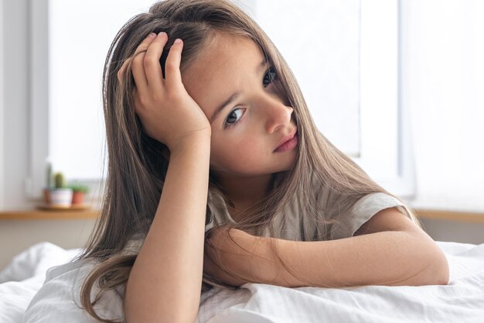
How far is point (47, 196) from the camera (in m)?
2.389
